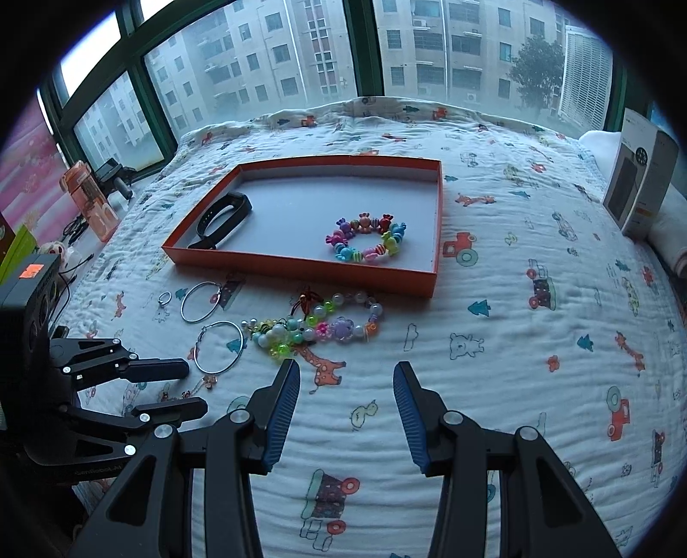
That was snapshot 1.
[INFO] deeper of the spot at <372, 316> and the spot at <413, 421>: The spot at <372, 316>
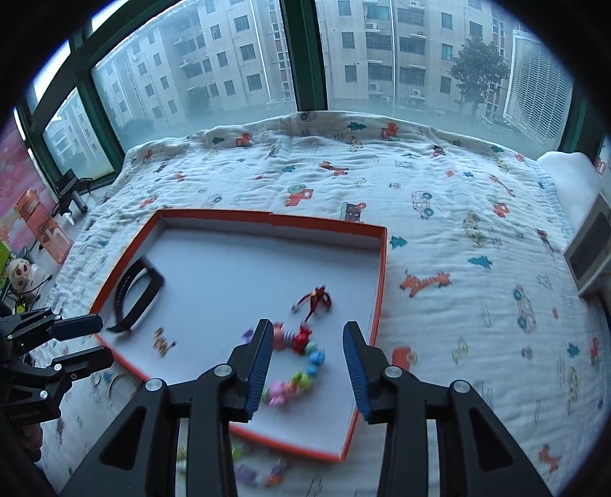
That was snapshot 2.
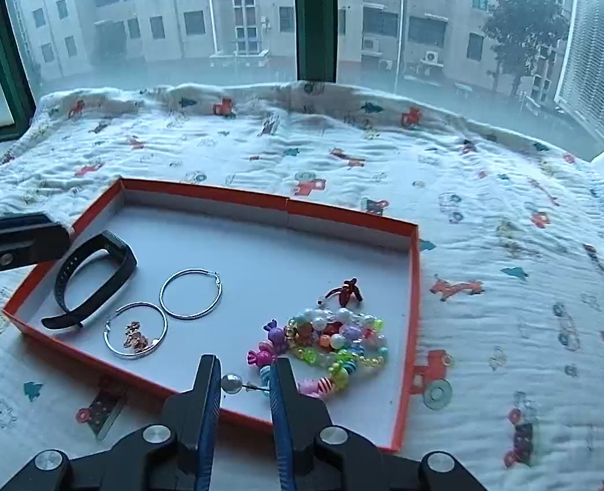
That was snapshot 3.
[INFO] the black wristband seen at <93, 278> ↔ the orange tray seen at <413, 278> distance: 0.27 m
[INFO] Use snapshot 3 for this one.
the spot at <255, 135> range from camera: 0.45 m
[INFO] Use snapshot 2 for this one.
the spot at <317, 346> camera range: 0.17 m
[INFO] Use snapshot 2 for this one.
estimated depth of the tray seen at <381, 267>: 0.19 m
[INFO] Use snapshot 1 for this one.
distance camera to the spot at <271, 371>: 0.18 m
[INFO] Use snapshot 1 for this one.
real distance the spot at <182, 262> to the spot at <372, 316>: 0.23 m
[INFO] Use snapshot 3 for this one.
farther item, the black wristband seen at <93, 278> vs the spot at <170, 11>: The spot at <170, 11>
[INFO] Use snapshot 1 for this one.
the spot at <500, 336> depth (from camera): 0.17 m
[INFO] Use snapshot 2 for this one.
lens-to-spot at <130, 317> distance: 0.19 m
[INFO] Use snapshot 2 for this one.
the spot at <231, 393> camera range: 0.07 m
